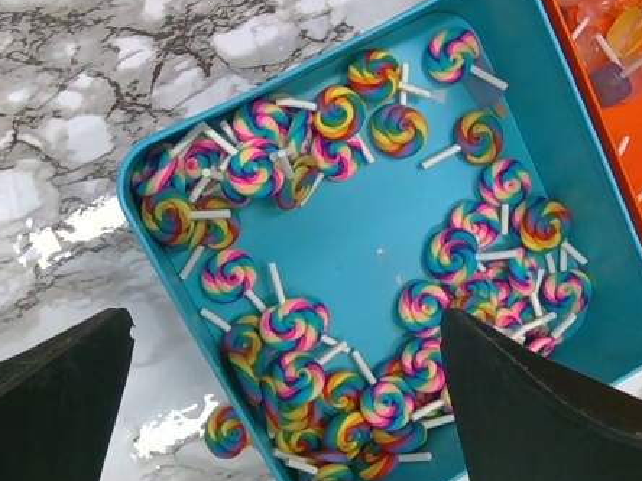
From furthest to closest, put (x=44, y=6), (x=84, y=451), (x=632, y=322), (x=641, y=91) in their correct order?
(x=641, y=91)
(x=632, y=322)
(x=44, y=6)
(x=84, y=451)

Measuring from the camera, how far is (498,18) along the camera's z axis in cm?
25.3

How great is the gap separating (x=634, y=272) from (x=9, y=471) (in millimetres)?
255

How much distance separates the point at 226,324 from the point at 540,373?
0.619 ft

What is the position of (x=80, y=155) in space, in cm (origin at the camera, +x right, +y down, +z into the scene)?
(-11.0, -3.9, 25.5)

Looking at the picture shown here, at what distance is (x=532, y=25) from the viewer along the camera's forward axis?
0.235 metres

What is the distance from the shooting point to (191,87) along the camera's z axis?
0.262m

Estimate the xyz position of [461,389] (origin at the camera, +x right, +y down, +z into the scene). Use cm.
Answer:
(3.2, 3.4, 13.0)

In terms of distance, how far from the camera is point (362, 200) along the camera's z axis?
0.277 meters

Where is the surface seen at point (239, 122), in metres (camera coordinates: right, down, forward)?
(-0.036, -0.052, 0.247)

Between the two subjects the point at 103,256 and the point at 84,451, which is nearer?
the point at 84,451

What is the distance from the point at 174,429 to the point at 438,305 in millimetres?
143

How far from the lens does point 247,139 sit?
0.807 feet

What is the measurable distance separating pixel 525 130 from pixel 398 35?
0.257ft

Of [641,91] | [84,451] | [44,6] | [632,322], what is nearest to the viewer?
[84,451]

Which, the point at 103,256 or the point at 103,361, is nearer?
the point at 103,361

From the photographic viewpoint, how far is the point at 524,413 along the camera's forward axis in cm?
9.3

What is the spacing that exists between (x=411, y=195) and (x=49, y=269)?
17.5 cm

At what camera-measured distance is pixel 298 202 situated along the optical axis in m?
0.265

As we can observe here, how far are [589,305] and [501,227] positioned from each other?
0.065m

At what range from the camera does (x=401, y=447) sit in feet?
0.864

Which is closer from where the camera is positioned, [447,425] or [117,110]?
[117,110]

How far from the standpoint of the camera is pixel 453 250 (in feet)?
0.907
